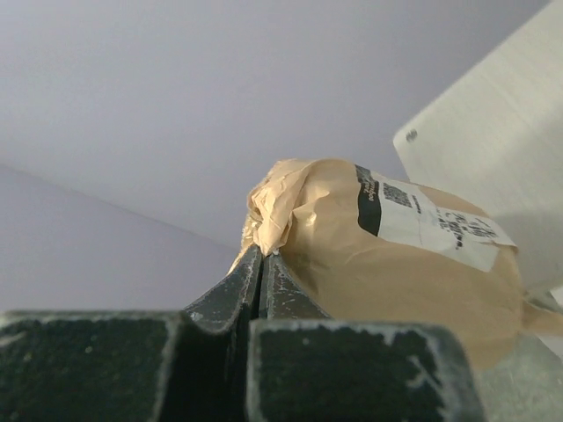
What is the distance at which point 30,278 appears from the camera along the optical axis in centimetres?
40.4

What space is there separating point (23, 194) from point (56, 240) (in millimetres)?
81

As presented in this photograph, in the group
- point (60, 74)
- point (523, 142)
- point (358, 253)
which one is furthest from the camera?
point (60, 74)

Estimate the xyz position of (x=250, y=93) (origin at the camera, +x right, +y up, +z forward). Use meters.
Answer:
(-0.038, 0.153, 0.439)

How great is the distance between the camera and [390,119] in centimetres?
48.3

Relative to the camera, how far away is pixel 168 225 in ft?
1.913

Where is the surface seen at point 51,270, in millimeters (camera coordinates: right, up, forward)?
(-285, -71, 424)

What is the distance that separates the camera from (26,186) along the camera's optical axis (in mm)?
472

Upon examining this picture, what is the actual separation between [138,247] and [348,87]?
379 millimetres

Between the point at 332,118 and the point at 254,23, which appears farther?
the point at 332,118

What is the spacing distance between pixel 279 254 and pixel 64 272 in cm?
40.5

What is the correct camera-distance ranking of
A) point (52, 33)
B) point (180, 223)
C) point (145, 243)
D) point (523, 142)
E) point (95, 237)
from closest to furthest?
1. point (523, 142)
2. point (52, 33)
3. point (95, 237)
4. point (145, 243)
5. point (180, 223)

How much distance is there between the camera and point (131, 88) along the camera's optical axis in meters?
0.419

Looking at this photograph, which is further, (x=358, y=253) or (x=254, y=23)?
(x=254, y=23)

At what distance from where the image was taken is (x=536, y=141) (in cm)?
23.9

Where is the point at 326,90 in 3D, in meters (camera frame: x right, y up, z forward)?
(0.060, 0.158, 0.444)

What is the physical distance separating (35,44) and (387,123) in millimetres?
438

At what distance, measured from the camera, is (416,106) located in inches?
18.58

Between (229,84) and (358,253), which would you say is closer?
(358,253)

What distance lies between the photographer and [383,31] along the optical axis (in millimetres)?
395

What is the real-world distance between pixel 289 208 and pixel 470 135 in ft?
0.721

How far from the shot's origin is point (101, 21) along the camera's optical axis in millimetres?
363

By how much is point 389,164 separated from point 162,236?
381 millimetres
